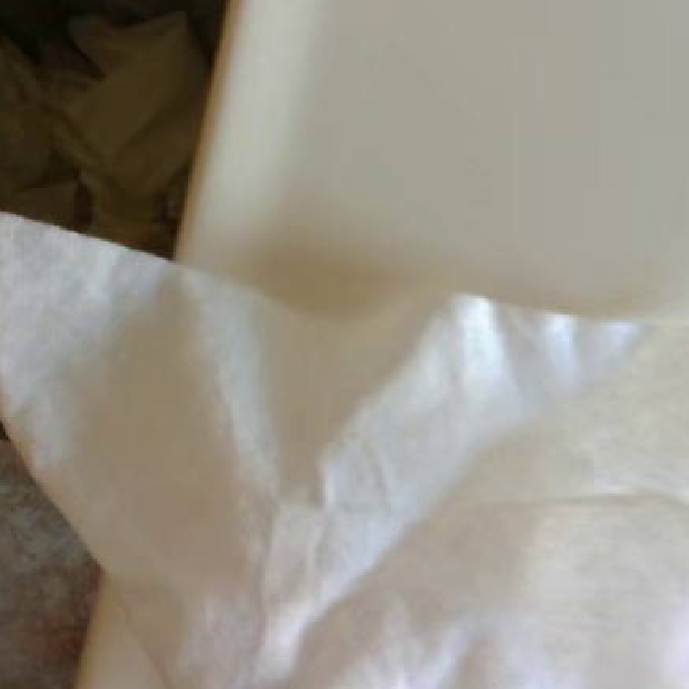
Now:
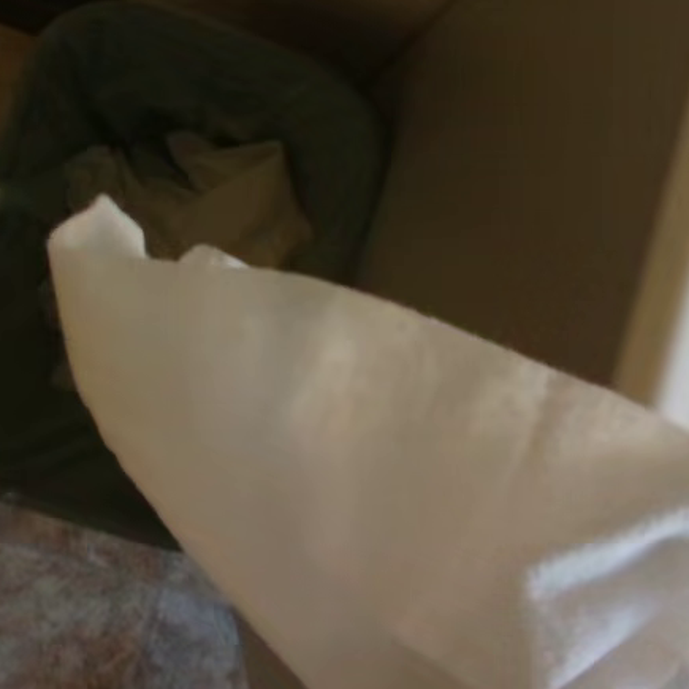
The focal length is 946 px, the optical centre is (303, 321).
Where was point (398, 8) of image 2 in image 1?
out of view
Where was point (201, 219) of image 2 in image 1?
[105, 105]
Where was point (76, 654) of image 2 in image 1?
[60, 586]
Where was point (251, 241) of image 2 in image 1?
[164, 126]
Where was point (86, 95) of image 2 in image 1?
out of view
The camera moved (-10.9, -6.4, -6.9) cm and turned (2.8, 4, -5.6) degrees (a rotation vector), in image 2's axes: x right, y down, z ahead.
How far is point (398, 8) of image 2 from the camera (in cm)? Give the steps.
Match in image 1: out of view, so can't triangulate
Depth ≈ 69.2 cm
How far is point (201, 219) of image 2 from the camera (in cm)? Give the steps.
Match in image 1: (105, 105)
Lens distortion: small
Corrected for the turn = (105, 105) rotated by (-2.8, -4, 5.6) degrees = (58, 128)
Disparity in x = 58 − 201 = -143 px
Pixels from centre = 58 − 303 = -245 px
Depth = (focal length × move right − pixels from centre × move ahead) / disparity = (946 × (-10.9) − (-245) × (-6.9)) / (-143) = (-10311.4 − 1690.5) / (-143) = -12001.9 / (-143) = 83.9 cm
